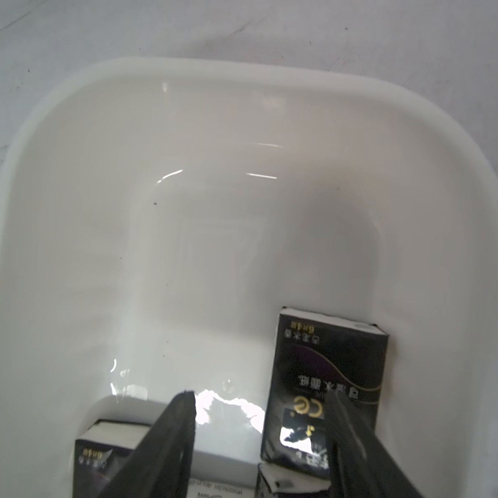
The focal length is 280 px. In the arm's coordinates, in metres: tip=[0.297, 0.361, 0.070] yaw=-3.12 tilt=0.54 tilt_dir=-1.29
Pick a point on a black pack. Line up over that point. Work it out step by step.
Black pack: pixel (329, 370)
Going straight down, the gripper lands at: (272, 377)
Error right in the picture ≈ 0.024 m
Error up in the picture ≈ 0.004 m
Picture right, in the arm's axes = (cos(yaw), sin(yaw)) = (cos(-3.12), sin(-3.12)) = (-1.000, -0.022)
Picture up, in the arm's axes = (-sin(yaw), cos(yaw)) = (0.022, -1.000)
Move = error right × picture right + error up × picture up = 0.024 × (-1.000, -0.022) + 0.004 × (0.022, -1.000) = (-0.024, -0.005) m
New position = tip + move = (0.297, 0.361) + (-0.024, -0.005) = (0.273, 0.356) m
Distance to move = √((-0.024)² + (-0.005)²) = 0.025 m
Already lined up (within 0.02 m)? 0.025 ≥ 0.02, so no
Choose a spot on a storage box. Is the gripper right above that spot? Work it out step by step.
Storage box: pixel (217, 73)
Going straight down, the gripper lands at: (272, 377)
Error right in the picture ≈ -0.013 m
Error up in the picture ≈ 0.099 m
Picture right, in the arm's axes = (cos(yaw), sin(yaw)) = (cos(-3.12), sin(-3.12)) = (-1.000, -0.022)
Picture up, in the arm's axes = (-sin(yaw), cos(yaw)) = (0.022, -1.000)
Move = error right × picture right + error up × picture up = -0.013 × (-1.000, -0.022) + 0.099 × (0.022, -1.000) = (0.015, -0.099) m
New position = tip + move = (0.297, 0.361) + (0.015, -0.099) = (0.312, 0.262) m
Distance to move = √(0.015² + (-0.099)²) = 0.100 m
Lined up (within 0.02 m)? 0.100 ≥ 0.02, so no
